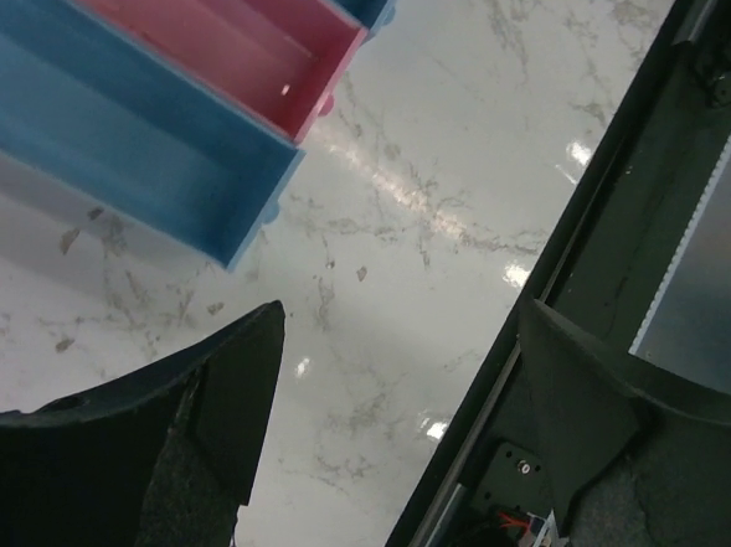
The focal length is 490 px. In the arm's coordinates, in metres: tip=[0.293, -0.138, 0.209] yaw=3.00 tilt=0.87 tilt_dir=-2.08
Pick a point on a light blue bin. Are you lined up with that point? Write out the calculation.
Light blue bin: at (97, 113)
Spot straight below the gripper: (289, 256)
Gap right in the image: about -0.110 m
Gap up in the image: about 0.088 m
Image right, in the arm's axes = (cos(yaw), sin(yaw)) = (cos(3.00), sin(3.00)) = (-0.990, 0.141)
Image up, in the arm's axes = (-sin(yaw), cos(yaw)) = (-0.141, -0.990)
Move = gap right * image right + gap up * image up = -0.110 * (-0.990, 0.141) + 0.088 * (-0.141, -0.990) = (0.096, -0.103) m
Goal = tip + move = (0.293, -0.138) + (0.096, -0.103) = (0.389, -0.241) m
Length of the move = sqrt(0.096^2 + (-0.103)^2) = 0.141 m
Lined up (within 0.02 m)? 0.141 >= 0.02, so no
